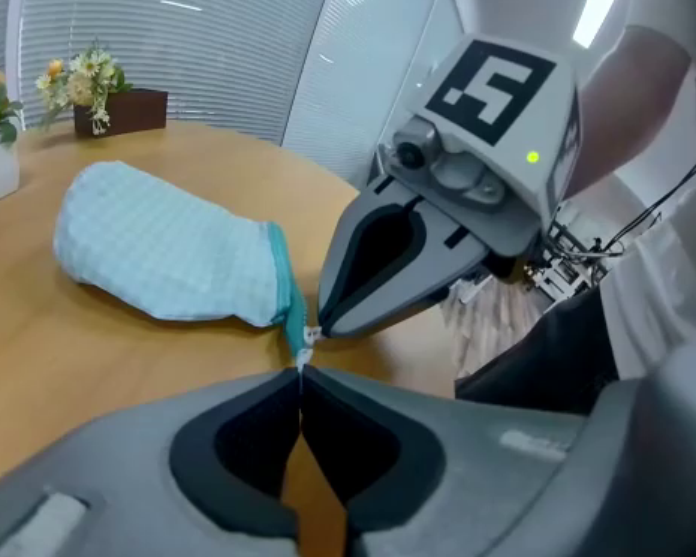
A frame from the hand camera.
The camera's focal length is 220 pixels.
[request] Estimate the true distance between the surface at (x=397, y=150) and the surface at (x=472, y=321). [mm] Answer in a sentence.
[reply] The surface at (x=397, y=150) and the surface at (x=472, y=321) are 1921 mm apart.
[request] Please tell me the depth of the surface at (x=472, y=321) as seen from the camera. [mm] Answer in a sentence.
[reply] The camera sees the surface at (x=472, y=321) at a depth of 1737 mm.
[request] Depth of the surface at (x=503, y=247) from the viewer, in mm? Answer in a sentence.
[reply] The surface at (x=503, y=247) appears at a camera distance of 103 mm.
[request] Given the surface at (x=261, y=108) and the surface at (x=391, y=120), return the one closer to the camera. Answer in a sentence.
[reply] Of the surface at (x=391, y=120) and the surface at (x=261, y=108), the one nearer the lens is the surface at (x=261, y=108).
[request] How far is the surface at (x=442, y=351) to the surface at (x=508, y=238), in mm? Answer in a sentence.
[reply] Measured point to point, the surface at (x=442, y=351) and the surface at (x=508, y=238) are 167 mm apart.
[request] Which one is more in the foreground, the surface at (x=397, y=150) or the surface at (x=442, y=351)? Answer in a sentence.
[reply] Looking at the surface at (x=397, y=150) and the surface at (x=442, y=351), the camera sits closer to the surface at (x=397, y=150).
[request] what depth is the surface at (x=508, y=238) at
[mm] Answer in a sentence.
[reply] Relative to the camera, the surface at (x=508, y=238) sits at a depth of 102 mm.
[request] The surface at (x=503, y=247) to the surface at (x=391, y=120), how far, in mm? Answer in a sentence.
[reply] Measured in 3D, the distance from the surface at (x=503, y=247) to the surface at (x=391, y=120) is 2121 mm.
